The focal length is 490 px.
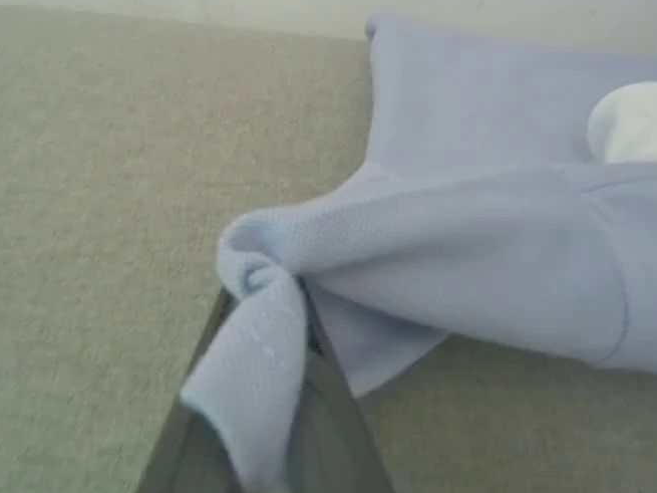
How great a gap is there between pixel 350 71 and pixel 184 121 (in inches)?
4.56

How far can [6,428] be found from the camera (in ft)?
0.443

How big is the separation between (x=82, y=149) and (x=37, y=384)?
0.113m

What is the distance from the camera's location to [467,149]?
23.8 cm

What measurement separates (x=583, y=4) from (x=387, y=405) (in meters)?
0.473

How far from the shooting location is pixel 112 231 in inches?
7.22

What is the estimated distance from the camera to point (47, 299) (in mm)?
160

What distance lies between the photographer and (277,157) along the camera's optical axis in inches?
8.94

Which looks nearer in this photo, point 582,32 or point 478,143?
point 478,143

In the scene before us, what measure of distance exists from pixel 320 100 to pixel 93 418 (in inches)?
7.60

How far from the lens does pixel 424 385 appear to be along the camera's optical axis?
0.163 m

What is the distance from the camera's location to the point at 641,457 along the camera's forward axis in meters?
0.161

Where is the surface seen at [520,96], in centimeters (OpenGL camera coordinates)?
(10.8, 8.5, -28.7)

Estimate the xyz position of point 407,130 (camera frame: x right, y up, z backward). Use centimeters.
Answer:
(3.8, 5.7, -24.6)

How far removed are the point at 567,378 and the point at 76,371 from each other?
15.7cm

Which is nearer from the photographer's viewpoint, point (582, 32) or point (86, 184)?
point (86, 184)

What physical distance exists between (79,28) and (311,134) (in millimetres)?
189

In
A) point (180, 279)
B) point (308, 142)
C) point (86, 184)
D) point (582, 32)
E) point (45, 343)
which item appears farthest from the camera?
point (582, 32)

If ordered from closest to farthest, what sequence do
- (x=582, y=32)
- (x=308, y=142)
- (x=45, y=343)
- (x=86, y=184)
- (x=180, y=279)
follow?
(x=45, y=343)
(x=180, y=279)
(x=86, y=184)
(x=308, y=142)
(x=582, y=32)

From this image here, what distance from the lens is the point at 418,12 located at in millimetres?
469

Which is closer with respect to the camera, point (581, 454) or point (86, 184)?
point (581, 454)

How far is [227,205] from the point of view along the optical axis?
7.90 inches

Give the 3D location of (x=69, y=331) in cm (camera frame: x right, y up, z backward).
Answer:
(-8.4, -2.8, -15.5)
